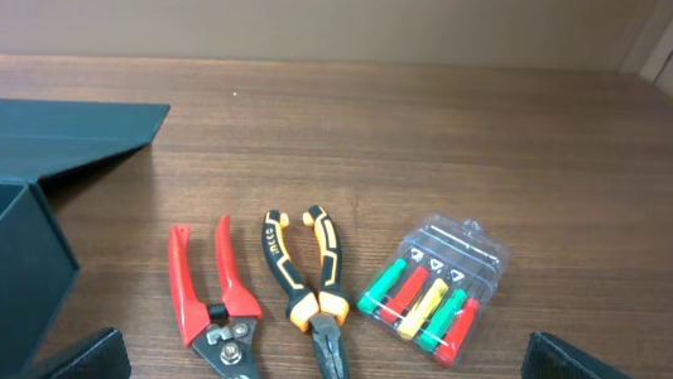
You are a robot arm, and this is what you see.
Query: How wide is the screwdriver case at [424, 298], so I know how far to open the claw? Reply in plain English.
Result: To fit around the screwdriver case at [424, 298], the fingers should spread 2.9 inches.
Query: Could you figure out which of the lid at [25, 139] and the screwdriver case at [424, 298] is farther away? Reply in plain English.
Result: Ranking the lid at [25, 139] and the screwdriver case at [424, 298] by depth, the farther comes out as the lid.
